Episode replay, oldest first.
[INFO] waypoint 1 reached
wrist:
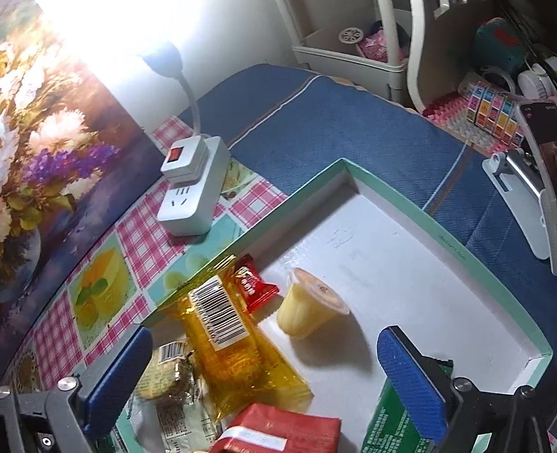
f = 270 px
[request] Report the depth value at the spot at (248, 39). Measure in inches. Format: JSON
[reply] {"answer_in": 15.9}
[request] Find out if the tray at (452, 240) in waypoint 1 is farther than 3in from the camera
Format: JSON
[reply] {"answer": true}
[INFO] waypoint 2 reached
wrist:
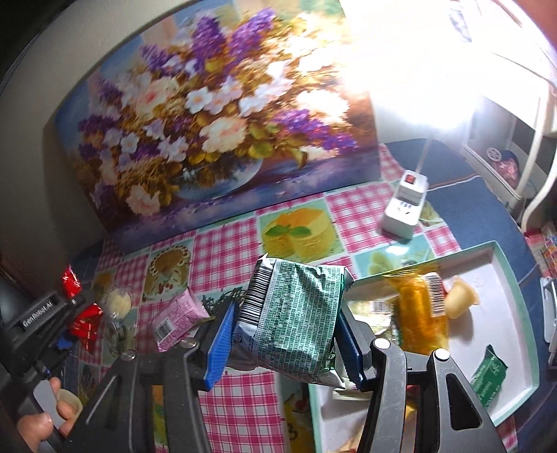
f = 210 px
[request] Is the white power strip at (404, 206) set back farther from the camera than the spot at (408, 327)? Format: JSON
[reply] {"answer": true}
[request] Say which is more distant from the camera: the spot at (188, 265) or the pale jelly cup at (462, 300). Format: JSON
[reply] {"answer": "spot at (188, 265)"}
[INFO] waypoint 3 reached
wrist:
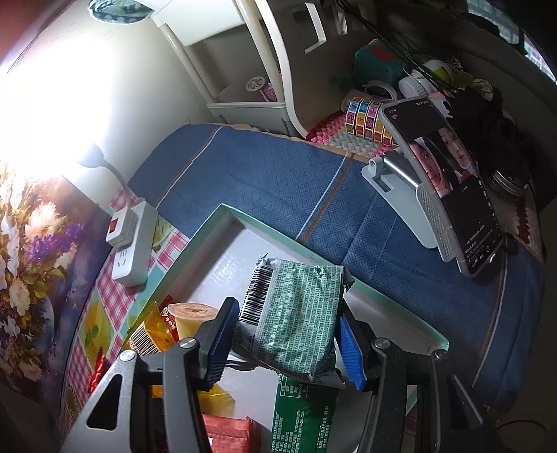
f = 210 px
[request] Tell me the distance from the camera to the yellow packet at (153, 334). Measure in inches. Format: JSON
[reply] {"answer_in": 5.9}
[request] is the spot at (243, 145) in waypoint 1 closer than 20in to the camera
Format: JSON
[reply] {"answer": true}
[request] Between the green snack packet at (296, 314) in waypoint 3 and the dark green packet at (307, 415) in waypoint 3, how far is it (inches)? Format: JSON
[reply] {"answer_in": 3.2}
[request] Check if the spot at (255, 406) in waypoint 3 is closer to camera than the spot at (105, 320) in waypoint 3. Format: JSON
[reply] {"answer": true}
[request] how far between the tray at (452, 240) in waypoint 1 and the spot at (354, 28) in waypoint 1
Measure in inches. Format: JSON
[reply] {"answer_in": 19.0}
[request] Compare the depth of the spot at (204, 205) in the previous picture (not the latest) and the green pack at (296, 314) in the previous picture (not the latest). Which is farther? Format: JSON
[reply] {"answer": "spot at (204, 205) in the previous picture (not the latest)"}
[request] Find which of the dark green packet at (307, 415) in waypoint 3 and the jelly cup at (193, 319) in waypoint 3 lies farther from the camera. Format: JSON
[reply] {"answer": "jelly cup"}
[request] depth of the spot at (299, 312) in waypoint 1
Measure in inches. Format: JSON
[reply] {"answer_in": 6.2}
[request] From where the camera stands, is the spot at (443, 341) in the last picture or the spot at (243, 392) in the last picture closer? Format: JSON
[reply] {"answer": "spot at (443, 341) in the last picture"}
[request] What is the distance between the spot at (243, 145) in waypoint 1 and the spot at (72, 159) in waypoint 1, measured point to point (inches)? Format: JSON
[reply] {"answer_in": 8.6}
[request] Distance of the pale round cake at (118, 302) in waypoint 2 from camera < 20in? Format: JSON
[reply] {"answer": true}
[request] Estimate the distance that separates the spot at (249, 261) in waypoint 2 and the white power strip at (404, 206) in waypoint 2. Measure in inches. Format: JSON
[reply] {"answer_in": 9.5}
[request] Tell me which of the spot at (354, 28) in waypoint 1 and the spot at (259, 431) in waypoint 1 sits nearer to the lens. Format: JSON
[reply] {"answer": "spot at (259, 431) in waypoint 1"}
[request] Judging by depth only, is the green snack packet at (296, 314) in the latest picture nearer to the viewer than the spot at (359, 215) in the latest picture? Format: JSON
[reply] {"answer": true}
